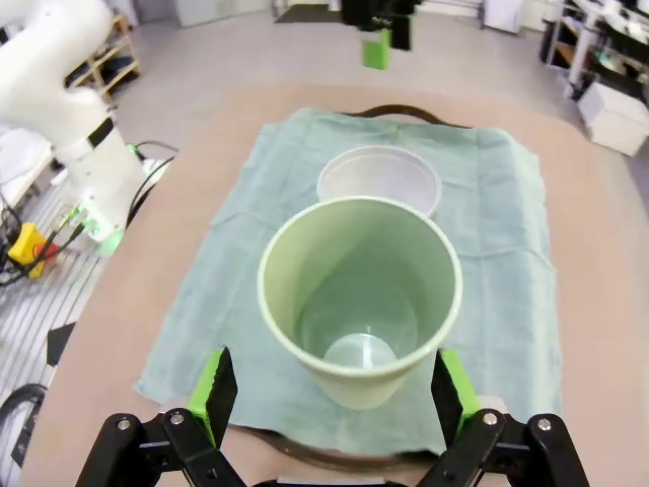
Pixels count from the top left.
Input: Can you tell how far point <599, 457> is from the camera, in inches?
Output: About 8.6 in.
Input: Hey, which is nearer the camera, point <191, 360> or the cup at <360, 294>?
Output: The cup at <360, 294>.
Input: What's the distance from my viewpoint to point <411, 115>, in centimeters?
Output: About 44.8 cm.
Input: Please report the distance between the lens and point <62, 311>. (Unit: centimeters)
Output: About 50.8 cm.
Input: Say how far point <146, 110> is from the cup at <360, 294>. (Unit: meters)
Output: About 2.598 m.
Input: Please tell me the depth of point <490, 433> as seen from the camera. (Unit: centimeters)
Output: About 8.5 cm.
